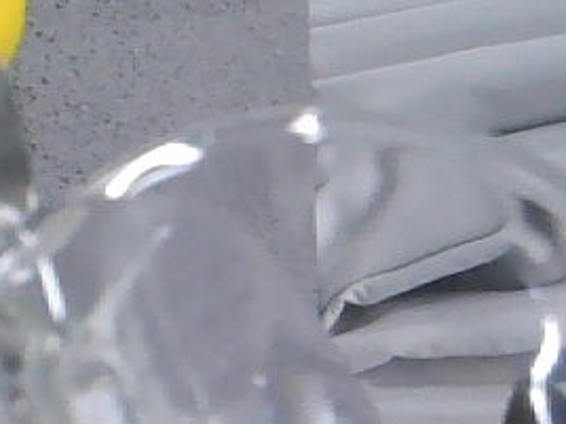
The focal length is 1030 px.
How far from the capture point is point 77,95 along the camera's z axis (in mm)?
403

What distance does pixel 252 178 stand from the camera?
12.5 cm

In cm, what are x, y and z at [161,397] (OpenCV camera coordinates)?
(-1.1, 1.7, 9.7)

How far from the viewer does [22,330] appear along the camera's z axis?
8.6 cm

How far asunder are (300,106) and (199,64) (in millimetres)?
106

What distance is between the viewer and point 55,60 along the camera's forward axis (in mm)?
392

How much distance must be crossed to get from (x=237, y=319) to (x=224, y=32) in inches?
16.51

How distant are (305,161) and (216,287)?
0.107ft

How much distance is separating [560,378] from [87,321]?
0.079 metres

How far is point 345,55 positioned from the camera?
0.596m

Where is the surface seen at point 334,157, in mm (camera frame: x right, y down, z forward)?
(7, -8, 143)

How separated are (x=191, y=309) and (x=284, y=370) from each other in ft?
0.039

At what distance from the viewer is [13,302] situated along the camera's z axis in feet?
0.284

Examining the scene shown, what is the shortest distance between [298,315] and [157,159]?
2.5 cm

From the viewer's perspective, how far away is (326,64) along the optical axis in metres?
0.602

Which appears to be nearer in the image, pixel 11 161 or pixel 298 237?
pixel 11 161

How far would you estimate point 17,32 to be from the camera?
0.257 metres

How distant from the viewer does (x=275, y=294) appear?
11.2 centimetres

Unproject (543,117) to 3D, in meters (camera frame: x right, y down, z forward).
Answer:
(0.141, -0.051, 0.550)
